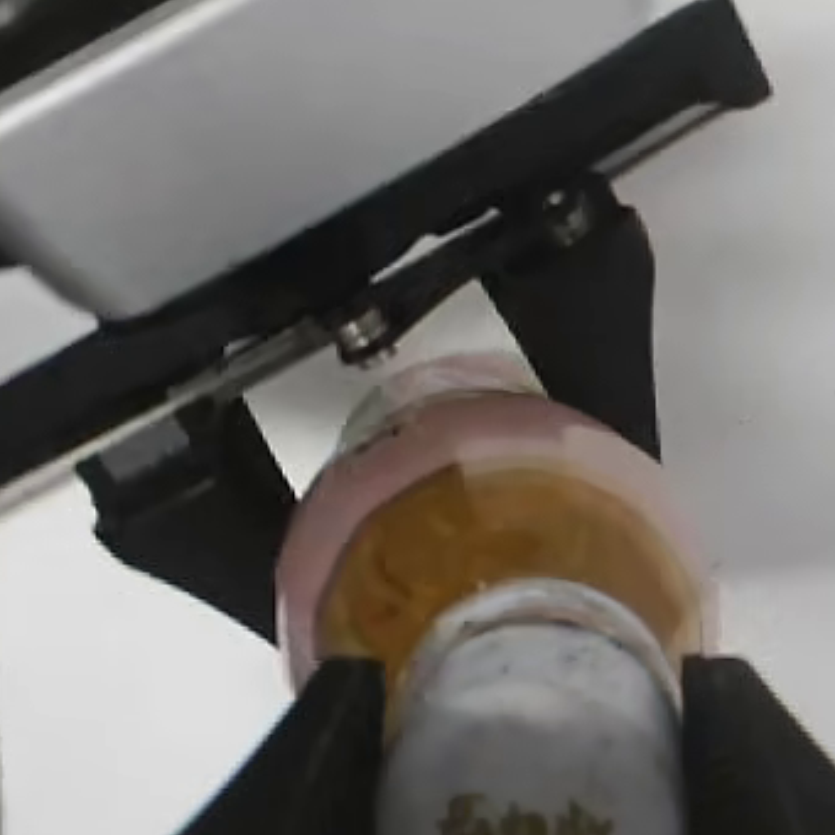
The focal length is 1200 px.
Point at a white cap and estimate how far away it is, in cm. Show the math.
Location: (529, 794)
Opposite edges: (384, 779), (681, 779)
Apparent size = 681 - 384 = 297 px
Physical size ~ 2.6 cm
Depth = focal length * physical size / apparent size = 1200 * 2.6 / 297 = 10.5 cm
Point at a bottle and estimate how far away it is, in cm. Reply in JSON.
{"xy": [485, 543], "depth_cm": 13.6}
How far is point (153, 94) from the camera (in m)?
0.097
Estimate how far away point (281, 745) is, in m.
0.098
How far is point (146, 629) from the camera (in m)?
0.323
